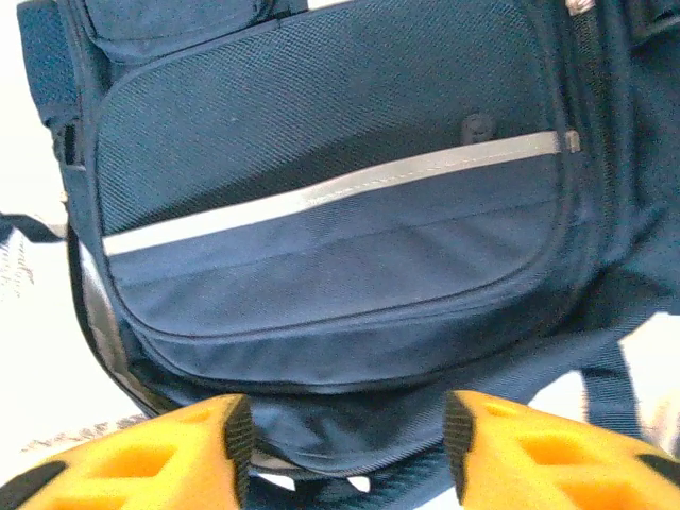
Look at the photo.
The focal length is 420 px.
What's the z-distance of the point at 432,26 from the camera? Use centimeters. 19.7 cm.
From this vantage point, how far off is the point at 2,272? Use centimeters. 33.8 cm.
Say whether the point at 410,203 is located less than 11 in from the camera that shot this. Yes.
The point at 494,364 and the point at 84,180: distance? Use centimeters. 26.5 cm.
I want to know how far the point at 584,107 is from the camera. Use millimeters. 176 mm.
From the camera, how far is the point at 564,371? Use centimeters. 15.9 cm.
